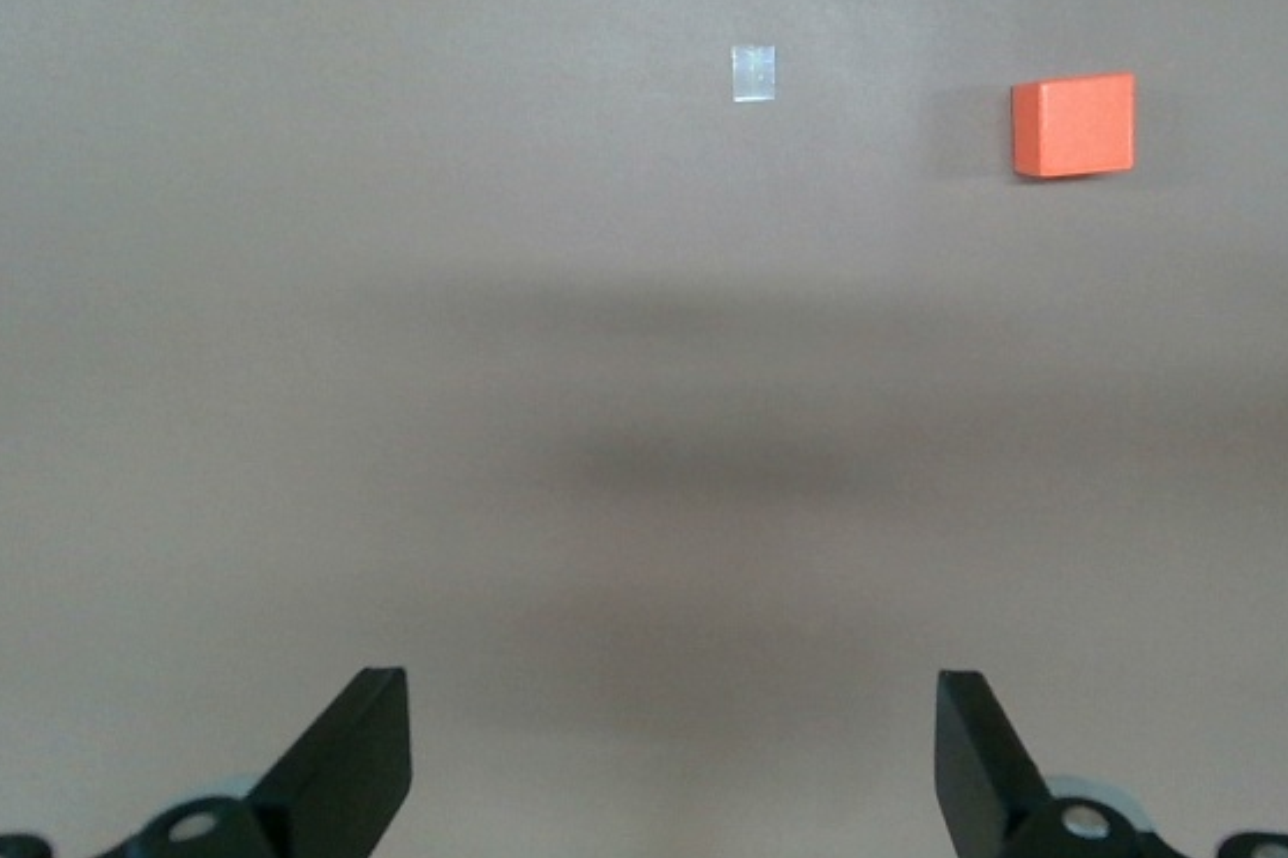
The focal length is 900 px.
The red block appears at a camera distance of 47.0 centimeters.
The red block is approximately 6.2 centimeters in width.
